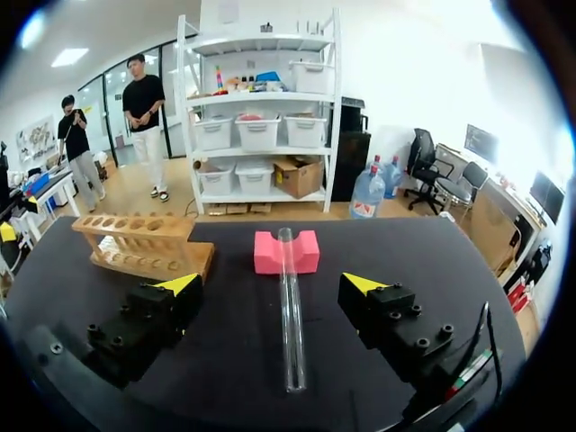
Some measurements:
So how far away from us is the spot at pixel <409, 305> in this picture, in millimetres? The spot at pixel <409, 305> sits about 62 mm away.
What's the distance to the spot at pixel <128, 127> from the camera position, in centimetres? Approximately 306.8 cm.
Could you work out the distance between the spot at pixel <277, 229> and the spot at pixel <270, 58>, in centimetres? About 174.9 cm apart.
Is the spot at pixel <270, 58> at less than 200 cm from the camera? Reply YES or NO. YES
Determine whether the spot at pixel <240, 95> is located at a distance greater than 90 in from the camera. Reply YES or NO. NO
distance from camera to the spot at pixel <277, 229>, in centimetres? It's roughly 31.2 cm from the lens.
